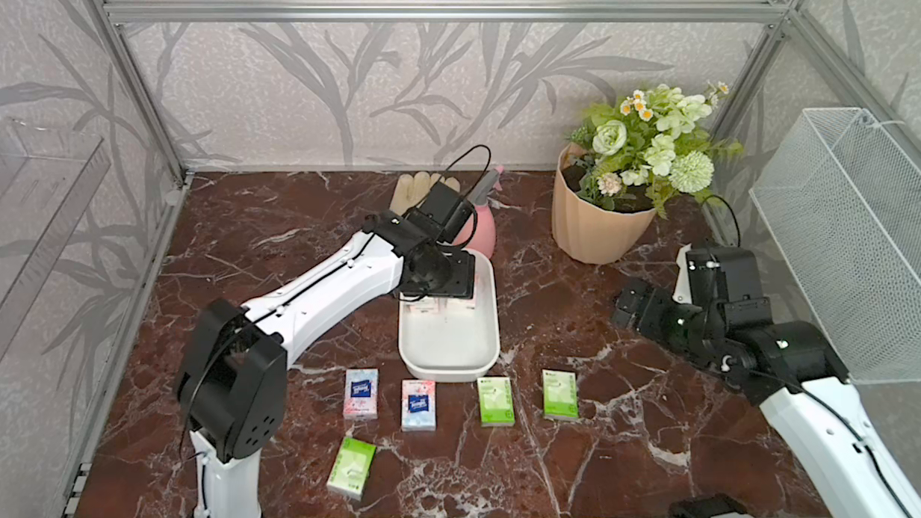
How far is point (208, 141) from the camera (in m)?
1.22
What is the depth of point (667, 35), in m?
1.03
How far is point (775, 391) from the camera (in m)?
0.49
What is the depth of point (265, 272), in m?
1.06
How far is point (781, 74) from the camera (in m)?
1.01
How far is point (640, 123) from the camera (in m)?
0.88
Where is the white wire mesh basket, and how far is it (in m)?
(880, 261), 0.651 m
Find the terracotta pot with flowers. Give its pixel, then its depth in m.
(630, 158), 0.875 m
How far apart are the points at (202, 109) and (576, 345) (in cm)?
87.2
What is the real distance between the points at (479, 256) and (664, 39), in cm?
53.8
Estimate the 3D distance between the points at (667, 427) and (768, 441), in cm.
15.1
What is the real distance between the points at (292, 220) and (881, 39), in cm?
103.1
